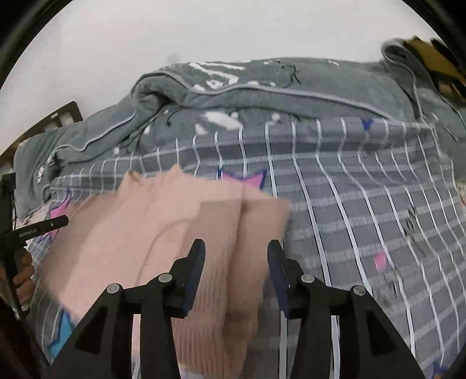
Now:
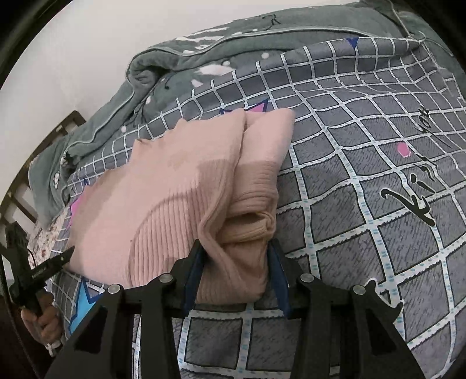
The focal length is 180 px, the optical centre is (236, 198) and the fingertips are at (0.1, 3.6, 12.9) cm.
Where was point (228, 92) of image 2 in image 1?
[229, 149]
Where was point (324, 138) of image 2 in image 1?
[313, 239]
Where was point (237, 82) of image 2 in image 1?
[242, 144]
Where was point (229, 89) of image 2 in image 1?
[231, 148]
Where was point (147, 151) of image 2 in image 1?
[136, 191]
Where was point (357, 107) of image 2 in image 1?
[350, 204]
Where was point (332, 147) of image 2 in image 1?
[318, 252]
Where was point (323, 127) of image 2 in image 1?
[314, 225]
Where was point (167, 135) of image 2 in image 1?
[160, 180]
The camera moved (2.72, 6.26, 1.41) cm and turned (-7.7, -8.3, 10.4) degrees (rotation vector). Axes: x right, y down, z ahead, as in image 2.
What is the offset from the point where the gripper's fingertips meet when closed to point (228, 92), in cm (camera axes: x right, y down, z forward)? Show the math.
Match in image 1: (229, 149)
Lens distortion: too large to triangulate
Depth ≈ 27.2 cm
Right of the camera ≈ -1.5 cm
Down from the camera ≈ -18.4 cm
From the fingertips = (right, down, depth) - fingertips = (-1.5, -18.4, 27.2) - (0.1, 3.6, 12.9) = (-1.6, -22.0, 14.3) cm
Between the fingers? no
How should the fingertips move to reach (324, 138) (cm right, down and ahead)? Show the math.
Match in image 1: (313, 239)
Lens distortion: too large to triangulate
Depth ≈ 15.3 cm
Right of the camera ≈ 8.6 cm
Down from the camera ≈ -5.9 cm
From the fingertips = (right, down, depth) - fingertips = (8.6, -5.9, 15.3) - (0.1, 3.6, 12.9) = (8.5, -9.5, 2.4) cm
Between the fingers? no
